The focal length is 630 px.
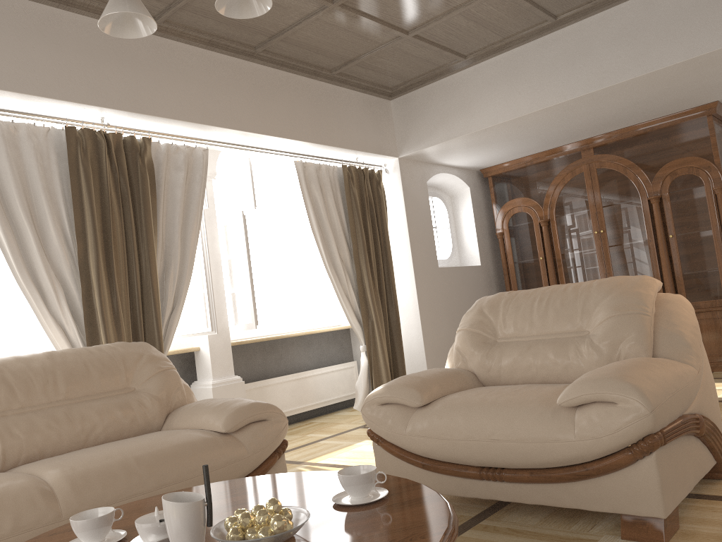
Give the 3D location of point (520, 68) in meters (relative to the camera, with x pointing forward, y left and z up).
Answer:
(5.04, -1.29, 1.63)

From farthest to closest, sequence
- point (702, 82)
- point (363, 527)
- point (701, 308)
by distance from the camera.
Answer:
point (701, 308) > point (702, 82) > point (363, 527)

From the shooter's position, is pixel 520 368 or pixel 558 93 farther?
pixel 558 93

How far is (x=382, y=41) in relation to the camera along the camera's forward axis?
15.5ft

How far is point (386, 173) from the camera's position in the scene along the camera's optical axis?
19.6 ft

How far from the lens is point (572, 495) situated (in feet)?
7.41

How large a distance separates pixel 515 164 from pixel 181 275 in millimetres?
3904

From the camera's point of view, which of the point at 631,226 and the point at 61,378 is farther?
the point at 631,226

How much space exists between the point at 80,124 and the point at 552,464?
10.7ft

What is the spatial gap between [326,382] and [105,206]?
2822 mm

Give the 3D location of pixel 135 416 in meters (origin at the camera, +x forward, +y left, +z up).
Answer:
(2.88, 1.04, -0.67)

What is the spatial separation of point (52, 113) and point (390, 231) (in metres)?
3.14

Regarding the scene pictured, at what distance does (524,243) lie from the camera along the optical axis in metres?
6.63

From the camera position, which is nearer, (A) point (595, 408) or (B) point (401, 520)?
(B) point (401, 520)

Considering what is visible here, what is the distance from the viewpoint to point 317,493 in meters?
1.75

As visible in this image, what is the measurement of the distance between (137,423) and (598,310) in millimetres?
2155

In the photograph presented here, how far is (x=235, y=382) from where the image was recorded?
4737 millimetres

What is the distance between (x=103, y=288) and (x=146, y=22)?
2.08m

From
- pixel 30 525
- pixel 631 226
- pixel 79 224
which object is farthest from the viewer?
pixel 631 226

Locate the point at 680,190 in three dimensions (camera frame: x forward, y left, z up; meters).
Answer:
(5.61, -2.87, 0.72)

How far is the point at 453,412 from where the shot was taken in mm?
2570

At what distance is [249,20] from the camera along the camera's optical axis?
414 cm

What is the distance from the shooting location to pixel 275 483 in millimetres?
1924
